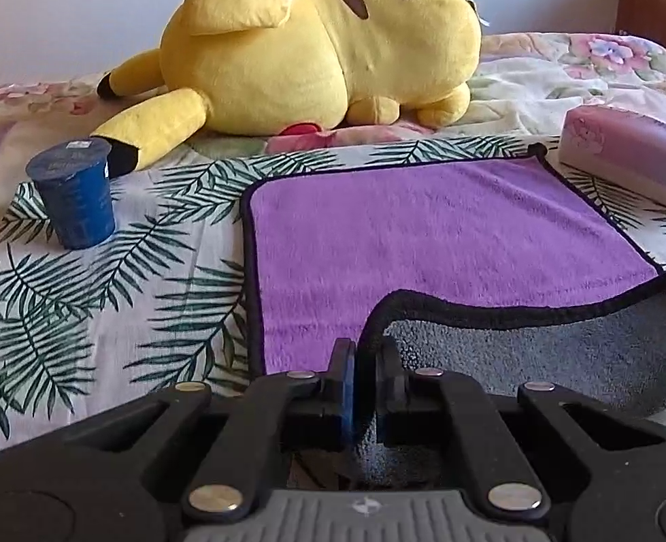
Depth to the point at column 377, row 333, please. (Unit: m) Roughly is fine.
0.15 meters
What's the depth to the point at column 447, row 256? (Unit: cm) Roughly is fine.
32 centimeters
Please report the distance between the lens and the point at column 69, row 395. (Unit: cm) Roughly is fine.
24 centimeters
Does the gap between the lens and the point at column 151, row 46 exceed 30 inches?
yes
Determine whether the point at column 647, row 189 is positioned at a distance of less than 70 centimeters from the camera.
yes
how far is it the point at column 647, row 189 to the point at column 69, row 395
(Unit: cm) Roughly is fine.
47 centimeters
